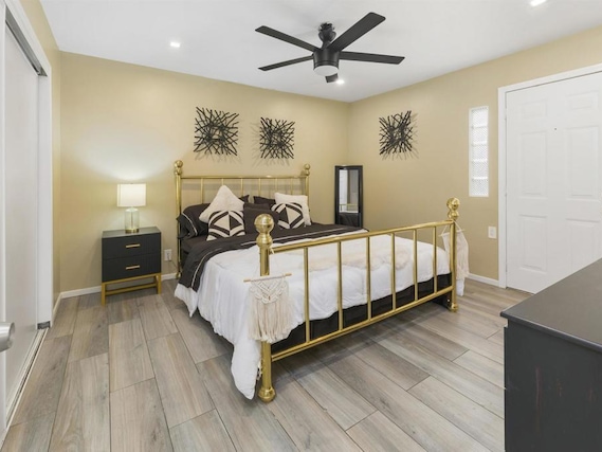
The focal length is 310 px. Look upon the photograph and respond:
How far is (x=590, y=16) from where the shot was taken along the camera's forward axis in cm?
253

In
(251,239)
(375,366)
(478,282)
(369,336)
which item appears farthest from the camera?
(478,282)

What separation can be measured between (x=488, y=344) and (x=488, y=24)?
8.56ft

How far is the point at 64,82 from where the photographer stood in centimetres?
313

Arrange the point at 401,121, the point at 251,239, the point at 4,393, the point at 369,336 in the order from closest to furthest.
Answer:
the point at 4,393, the point at 369,336, the point at 251,239, the point at 401,121

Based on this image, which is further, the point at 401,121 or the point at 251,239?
the point at 401,121

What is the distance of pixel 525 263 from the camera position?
331 centimetres

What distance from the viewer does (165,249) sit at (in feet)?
12.4

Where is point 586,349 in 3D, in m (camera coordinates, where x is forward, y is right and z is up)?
(0.73, 0.67, -0.29)

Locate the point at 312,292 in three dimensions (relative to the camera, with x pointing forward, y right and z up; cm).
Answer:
(198, 7, -42)

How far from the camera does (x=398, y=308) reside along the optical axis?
8.05 feet

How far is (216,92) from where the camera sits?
3.96 meters

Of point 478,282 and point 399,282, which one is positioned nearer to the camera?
point 399,282

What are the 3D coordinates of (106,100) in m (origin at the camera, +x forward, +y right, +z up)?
(3.34, -2.07, 1.34)

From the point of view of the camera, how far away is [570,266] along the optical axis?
2.99 metres

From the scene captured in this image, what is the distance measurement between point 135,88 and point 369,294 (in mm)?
3322

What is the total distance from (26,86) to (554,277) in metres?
4.70

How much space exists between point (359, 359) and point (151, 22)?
3.09 meters

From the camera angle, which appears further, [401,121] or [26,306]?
[401,121]

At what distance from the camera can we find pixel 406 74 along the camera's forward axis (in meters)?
3.81

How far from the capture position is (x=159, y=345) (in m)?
2.31

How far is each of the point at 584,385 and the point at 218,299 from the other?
190 cm

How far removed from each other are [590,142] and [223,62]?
12.0 ft
